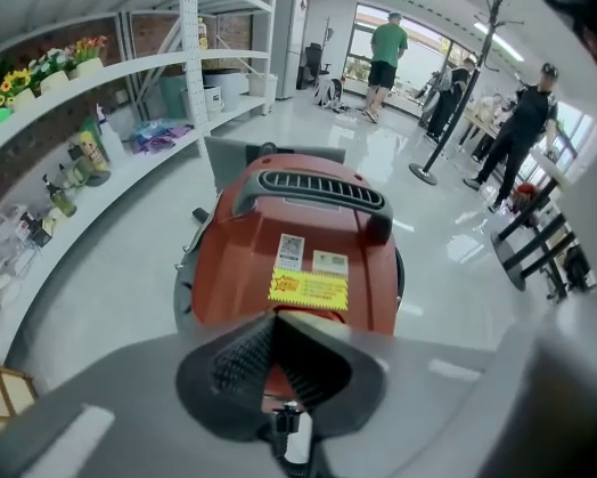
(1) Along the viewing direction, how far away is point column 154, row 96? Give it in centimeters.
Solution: 74.2cm
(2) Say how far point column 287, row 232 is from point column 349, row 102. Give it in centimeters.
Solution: 387.9cm
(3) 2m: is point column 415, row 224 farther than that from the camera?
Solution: no
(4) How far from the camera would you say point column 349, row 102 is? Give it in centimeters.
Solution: 279.1cm
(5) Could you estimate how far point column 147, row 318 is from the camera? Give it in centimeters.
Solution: 39.5cm
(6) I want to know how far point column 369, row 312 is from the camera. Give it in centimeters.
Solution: 12.5cm
